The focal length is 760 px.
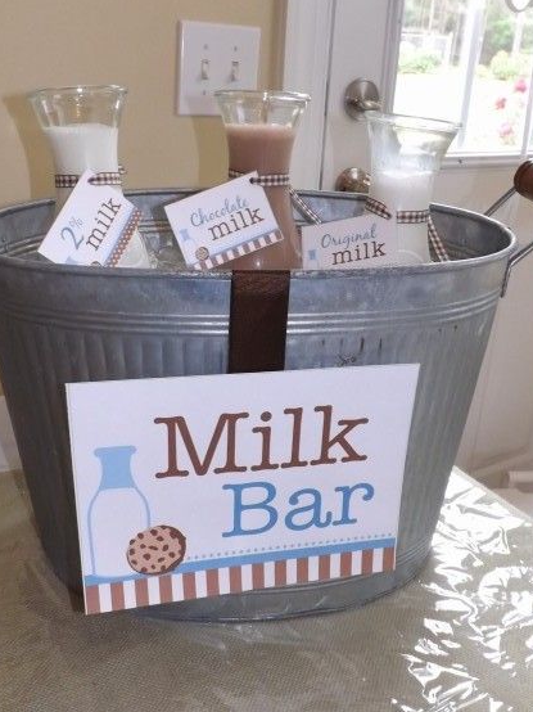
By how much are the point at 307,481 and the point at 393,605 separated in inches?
6.1

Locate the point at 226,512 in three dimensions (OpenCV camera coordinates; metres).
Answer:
(-0.02, 0.10, 0.47)

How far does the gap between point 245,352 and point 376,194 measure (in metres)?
0.22

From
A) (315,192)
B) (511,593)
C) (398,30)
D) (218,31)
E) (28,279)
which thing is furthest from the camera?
(398,30)

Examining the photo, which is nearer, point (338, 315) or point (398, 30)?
point (338, 315)

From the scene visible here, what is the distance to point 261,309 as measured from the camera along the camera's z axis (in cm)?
43

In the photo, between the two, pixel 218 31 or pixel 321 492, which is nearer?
pixel 321 492

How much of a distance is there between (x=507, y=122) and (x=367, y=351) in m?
1.15

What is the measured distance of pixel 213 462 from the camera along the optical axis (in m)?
0.46

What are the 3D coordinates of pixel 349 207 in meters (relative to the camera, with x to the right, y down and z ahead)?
(0.08, -0.14, 0.71)

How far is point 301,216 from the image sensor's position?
0.70 m

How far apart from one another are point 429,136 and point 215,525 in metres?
0.33

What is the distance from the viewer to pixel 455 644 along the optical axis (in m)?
0.53

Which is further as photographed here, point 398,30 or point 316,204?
point 398,30

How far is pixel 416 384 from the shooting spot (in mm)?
489

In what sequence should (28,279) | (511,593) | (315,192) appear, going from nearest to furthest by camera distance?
(28,279)
(511,593)
(315,192)

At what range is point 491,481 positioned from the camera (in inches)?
69.3

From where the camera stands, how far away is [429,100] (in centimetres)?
132

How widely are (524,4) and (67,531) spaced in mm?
1292

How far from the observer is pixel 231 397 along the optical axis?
17.4 inches

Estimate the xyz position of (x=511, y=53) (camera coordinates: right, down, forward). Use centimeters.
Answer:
(45, -56, 142)

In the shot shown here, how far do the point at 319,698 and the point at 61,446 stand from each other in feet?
0.75

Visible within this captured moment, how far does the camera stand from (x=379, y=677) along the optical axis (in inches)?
19.5
